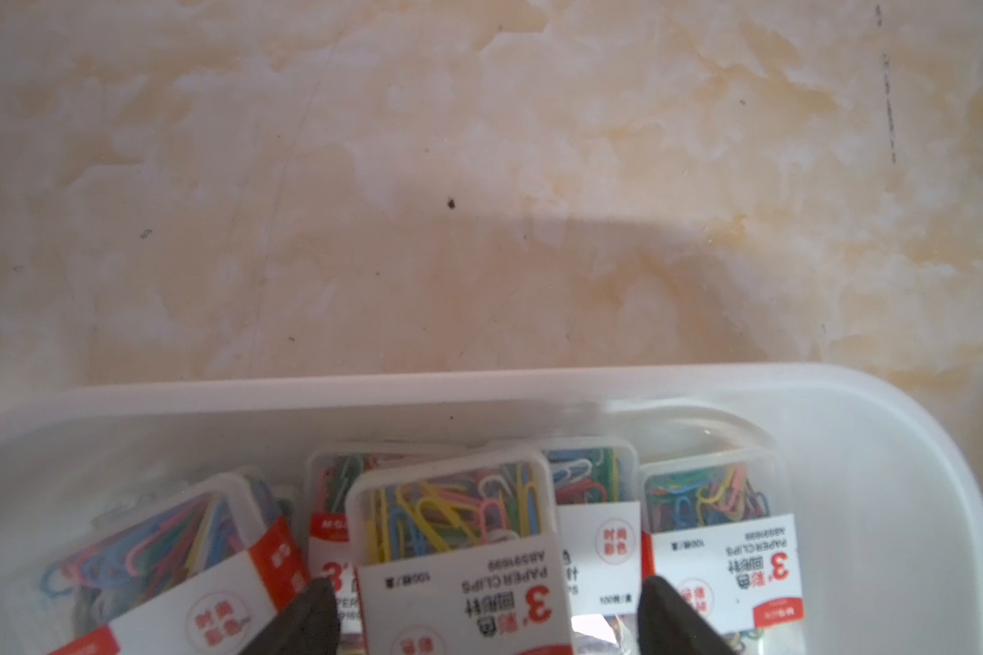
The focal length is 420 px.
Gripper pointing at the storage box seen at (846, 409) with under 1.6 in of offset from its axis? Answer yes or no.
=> no
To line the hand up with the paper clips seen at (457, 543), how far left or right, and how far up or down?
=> left: 0.3 in and up: 0.2 in
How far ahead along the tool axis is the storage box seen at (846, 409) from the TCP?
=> 1.0 in
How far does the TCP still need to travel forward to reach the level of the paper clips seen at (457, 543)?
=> 0.4 in
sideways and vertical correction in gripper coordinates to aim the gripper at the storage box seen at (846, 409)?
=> right: 3.6 in and up: 1.2 in
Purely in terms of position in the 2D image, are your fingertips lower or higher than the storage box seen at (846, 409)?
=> lower
